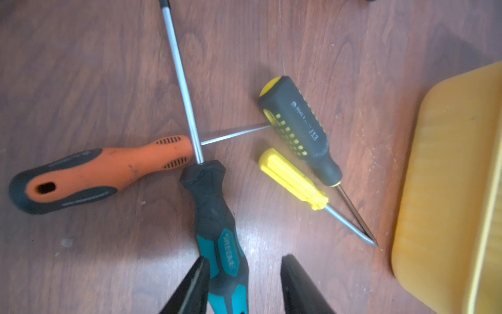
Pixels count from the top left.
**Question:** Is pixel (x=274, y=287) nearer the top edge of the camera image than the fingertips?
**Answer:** No.

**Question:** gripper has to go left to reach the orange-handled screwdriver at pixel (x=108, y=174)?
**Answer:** Yes

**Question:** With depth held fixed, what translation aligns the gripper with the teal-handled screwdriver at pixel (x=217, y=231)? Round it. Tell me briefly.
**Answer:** Adjust 2 centimeters left and 1 centimeter up.

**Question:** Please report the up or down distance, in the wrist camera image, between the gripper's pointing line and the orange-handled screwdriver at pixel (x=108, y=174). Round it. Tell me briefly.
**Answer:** Nudge it 4 centimeters up.

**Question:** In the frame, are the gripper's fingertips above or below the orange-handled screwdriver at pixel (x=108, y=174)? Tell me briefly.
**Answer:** In the frame, the gripper's fingertips are below the orange-handled screwdriver at pixel (x=108, y=174).

